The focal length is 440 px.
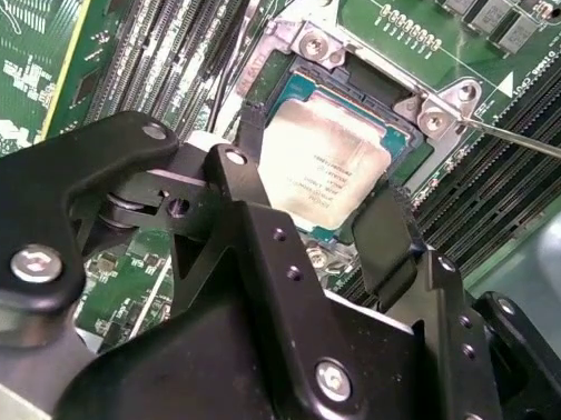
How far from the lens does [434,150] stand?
6.01 inches

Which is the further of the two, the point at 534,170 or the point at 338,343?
the point at 534,170

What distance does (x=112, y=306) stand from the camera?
0.689 feet

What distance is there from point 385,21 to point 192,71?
62mm

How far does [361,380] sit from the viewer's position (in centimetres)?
6.5

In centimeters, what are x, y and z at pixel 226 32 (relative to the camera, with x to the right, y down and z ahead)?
(-1.7, -5.5, 13.4)

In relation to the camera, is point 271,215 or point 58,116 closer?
point 271,215

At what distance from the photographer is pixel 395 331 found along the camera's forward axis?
8.8cm

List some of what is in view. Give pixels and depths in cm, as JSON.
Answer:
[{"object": "thin metal lever", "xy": [537, 145], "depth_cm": 11.2}, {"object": "socket", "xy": [370, 77], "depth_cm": 14.0}]

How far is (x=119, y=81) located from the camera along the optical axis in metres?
0.143

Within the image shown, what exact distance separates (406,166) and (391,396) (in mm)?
100

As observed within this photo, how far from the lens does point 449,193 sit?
0.526ft

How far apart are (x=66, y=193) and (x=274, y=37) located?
86 mm

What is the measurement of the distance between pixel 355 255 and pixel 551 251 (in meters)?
0.073

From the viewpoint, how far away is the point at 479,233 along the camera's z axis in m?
0.171

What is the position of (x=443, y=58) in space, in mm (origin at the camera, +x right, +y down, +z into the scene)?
(51, -48, 136)

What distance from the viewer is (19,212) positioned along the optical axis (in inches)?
2.63
